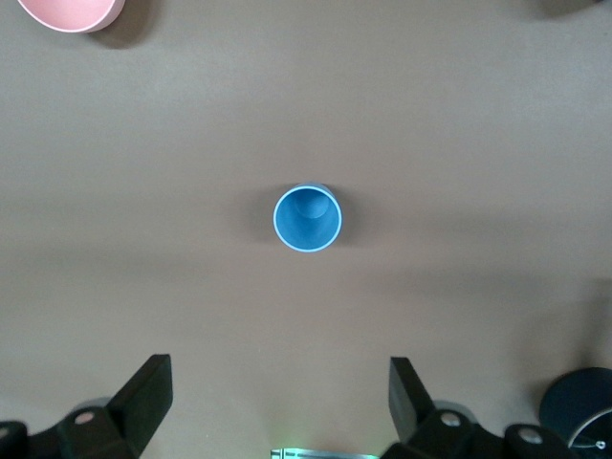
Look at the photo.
How far away does pixel x=121, y=34 sit from the point where this was shot? ~480 mm
How far apart, point to point, are pixel x=531, y=192 and pixel x=135, y=241? ~577 mm
Farther one, pixel x=504, y=290 or pixel x=295, y=49? pixel x=504, y=290
Give me the range from the camera to pixel x=465, y=196. ~510 mm
What's the camera's distance to pixel x=531, y=192? ~503 mm
What's the depth of pixel x=135, y=241 in this frame? ~563 mm
From this vantage point, how far off is pixel x=393, y=261? ~544 mm
